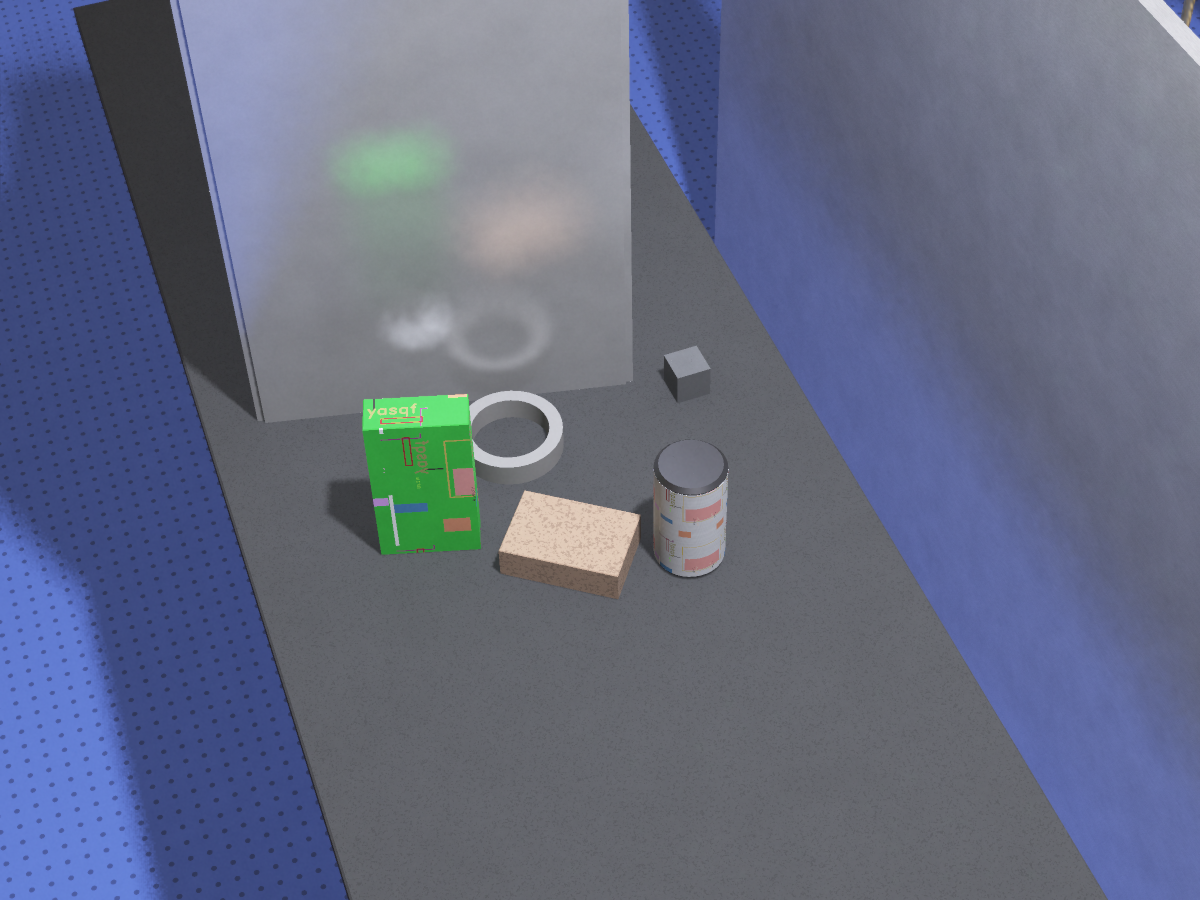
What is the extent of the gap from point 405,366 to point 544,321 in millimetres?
143

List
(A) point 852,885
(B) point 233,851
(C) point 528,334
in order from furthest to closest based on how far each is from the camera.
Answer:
1. (B) point 233,851
2. (C) point 528,334
3. (A) point 852,885

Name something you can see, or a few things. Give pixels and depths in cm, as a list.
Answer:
- box [422, 473]: 180.6 cm

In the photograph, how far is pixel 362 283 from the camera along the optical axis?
1.887 m

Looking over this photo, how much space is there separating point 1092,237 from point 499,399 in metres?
0.601

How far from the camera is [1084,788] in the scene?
7.735ft

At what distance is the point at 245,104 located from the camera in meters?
1.722

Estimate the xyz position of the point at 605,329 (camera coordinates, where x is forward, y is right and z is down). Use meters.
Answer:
(1.971, 0.005, -0.117)

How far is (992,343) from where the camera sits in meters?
2.275

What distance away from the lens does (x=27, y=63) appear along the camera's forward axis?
371.1 cm

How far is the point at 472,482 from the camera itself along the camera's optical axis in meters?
1.818

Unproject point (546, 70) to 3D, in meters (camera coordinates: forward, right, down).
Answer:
(1.737, -0.046, -0.325)

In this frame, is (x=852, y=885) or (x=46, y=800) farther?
(x=46, y=800)

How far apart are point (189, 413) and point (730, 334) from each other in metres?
1.276

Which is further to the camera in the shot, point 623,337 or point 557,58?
point 623,337

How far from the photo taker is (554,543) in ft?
6.058

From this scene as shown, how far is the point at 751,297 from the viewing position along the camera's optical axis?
306.5cm

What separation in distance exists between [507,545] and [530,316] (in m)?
0.237
